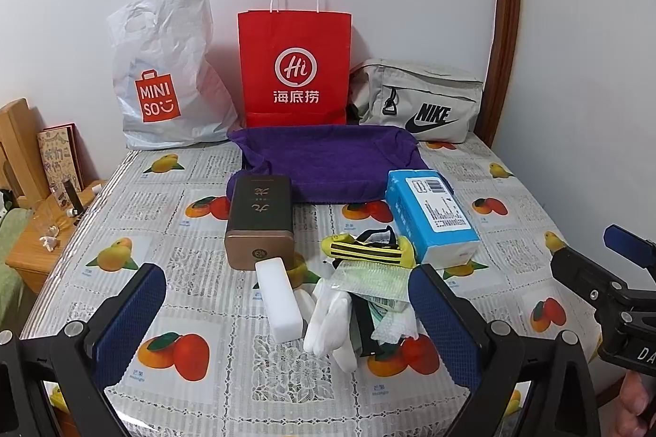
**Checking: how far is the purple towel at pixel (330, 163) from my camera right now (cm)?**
55.1 cm

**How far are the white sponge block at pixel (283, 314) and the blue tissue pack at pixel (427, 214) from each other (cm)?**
23.0 cm

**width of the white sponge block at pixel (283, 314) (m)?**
0.031 m

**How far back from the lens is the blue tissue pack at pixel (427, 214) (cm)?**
35.3 cm

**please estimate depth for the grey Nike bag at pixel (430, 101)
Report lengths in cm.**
58.9 cm

